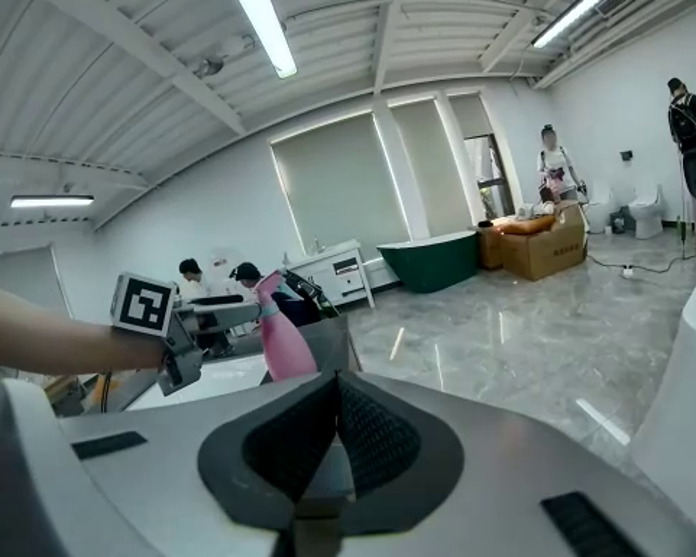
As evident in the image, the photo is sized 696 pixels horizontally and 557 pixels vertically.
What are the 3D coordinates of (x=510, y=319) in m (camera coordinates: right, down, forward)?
(1.293, 0.339, 1.536)

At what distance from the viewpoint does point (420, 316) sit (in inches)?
83.53

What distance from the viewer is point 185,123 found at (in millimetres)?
1948

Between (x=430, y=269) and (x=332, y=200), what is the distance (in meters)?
1.684

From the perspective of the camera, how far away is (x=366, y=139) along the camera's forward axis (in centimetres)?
285.8

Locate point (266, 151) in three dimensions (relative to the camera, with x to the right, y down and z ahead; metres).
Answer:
(-1.178, -1.862, 2.762)

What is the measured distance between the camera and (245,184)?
9.374 ft

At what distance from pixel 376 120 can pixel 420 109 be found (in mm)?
760

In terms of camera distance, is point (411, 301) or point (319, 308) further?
point (411, 301)

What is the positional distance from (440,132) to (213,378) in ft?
12.655

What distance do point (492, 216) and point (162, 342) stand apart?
4.327 metres

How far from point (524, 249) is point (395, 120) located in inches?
98.44

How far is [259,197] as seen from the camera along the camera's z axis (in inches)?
114.68

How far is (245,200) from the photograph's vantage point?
114.54 inches

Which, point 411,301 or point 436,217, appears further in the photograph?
point 436,217

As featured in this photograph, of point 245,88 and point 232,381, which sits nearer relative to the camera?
point 232,381

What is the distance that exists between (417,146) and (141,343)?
361.9 cm

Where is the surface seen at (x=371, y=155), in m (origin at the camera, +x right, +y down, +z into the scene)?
(0.358, -1.799, 2.915)

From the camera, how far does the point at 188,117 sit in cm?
187.6

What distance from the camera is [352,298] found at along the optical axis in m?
2.758

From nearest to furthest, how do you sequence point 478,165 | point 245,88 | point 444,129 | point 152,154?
point 245,88, point 152,154, point 444,129, point 478,165

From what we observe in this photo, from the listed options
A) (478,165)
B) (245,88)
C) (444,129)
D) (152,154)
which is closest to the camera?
(245,88)

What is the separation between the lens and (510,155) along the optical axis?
276.0cm
